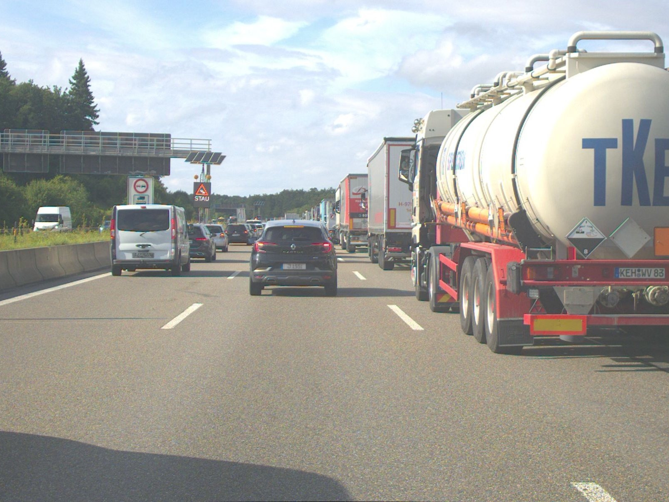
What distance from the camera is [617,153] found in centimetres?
1449

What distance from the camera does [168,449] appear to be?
31.5ft

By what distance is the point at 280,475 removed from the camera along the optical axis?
28.4ft

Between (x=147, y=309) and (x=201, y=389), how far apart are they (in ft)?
37.8

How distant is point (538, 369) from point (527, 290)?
93 cm

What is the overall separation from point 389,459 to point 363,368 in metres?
5.52

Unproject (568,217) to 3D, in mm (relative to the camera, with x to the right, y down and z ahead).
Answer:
(2403, -339, 14774)

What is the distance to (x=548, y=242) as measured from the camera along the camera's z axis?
14806 millimetres

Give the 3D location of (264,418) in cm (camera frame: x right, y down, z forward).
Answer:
(-54, 128, 1107)

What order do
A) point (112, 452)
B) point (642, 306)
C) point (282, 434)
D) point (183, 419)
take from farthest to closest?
point (642, 306), point (183, 419), point (282, 434), point (112, 452)

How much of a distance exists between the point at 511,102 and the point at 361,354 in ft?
20.7

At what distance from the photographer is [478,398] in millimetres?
12481

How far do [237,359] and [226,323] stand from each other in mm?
5544

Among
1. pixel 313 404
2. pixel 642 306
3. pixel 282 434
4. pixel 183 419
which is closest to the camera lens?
pixel 282 434

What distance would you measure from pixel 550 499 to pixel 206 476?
2046 millimetres

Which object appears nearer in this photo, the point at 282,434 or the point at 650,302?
the point at 282,434

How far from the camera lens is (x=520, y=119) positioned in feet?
59.1

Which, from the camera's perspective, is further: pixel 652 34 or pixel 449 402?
pixel 652 34

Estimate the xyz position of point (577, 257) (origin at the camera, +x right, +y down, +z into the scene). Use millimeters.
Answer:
(2544, 62, 15038)

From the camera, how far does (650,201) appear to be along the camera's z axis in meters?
14.5

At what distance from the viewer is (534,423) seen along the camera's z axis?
10939 millimetres

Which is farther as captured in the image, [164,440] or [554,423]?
[554,423]

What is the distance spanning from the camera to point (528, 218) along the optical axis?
48.7 feet
